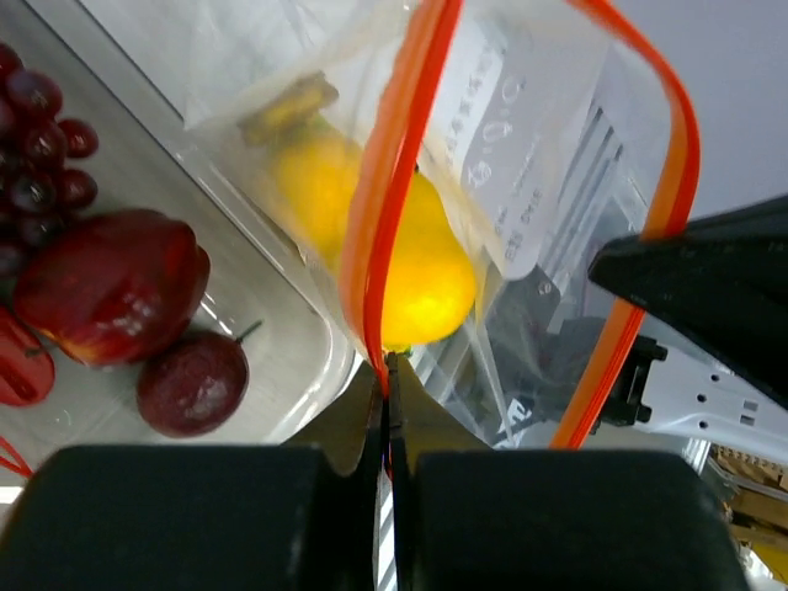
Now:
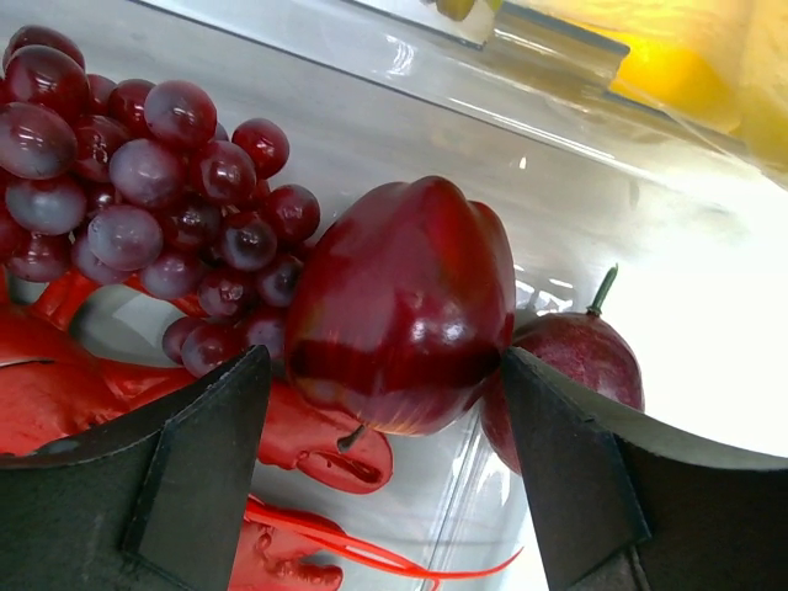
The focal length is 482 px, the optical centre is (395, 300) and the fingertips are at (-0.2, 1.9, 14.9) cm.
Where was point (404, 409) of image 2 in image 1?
[95, 340]
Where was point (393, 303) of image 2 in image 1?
[121, 277]
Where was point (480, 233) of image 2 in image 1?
[195, 267]
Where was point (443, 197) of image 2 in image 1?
[184, 237]
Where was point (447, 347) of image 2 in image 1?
[141, 318]
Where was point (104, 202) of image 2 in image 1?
out of view
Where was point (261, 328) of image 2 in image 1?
[5, 250]
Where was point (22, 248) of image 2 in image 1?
out of view
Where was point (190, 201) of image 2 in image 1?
[5, 145]
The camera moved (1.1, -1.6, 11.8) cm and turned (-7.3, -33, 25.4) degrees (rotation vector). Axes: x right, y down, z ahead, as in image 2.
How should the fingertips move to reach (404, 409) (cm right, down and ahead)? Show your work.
Same point in image 1: (95, 340)
Lens distortion: small
Without the rotation = (95, 340) rotated by (7.3, 33, -25.4) degrees = (423, 327)
Disparity in y = 327 - 409 = -82 px
Pixels from centre = 327 - 300 = 27 px
Depth = (focal length * move down - pixels from centre * move ahead) / disparity = (482 * (-1.6) - 27 * 11.8) / (-82) = (-771.2 - 318.6) / (-82) = -1089.8 / (-82) = 13.3 cm
Right of the camera = (x - centre x) * depth / focal length = (404 - 395) * 13.3 / 482 = 0.2 cm
Down from the camera = (y - centre y) * depth / focal length = (409 - 300) * 13.3 / 482 = 3.0 cm
From the fingertips = (right, down, depth) - fingertips = (0.2, 3.0, 13.3) - (-0.2, 1.9, 14.9) = (0.4, 1.1, -1.6) cm
Between the fingers? yes
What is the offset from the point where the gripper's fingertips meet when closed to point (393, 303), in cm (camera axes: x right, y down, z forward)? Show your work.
Same point in image 1: (121, 277)
Lens distortion: small, but the point shifts too little to triangulate reliably
Depth ≈ 13.2 cm
Right of the camera = (x - centre x) * depth / focal length = (393 - 395) * 13.2 / 482 = -0.1 cm
Down from the camera = (y - centre y) * depth / focal length = (303 - 300) * 13.2 / 482 = 0.1 cm
From the fingertips = (right, down, depth) - fingertips = (-0.1, 0.1, 13.2) - (-0.2, 1.9, 14.9) = (0.1, -1.8, -1.7) cm
Between the fingers? no
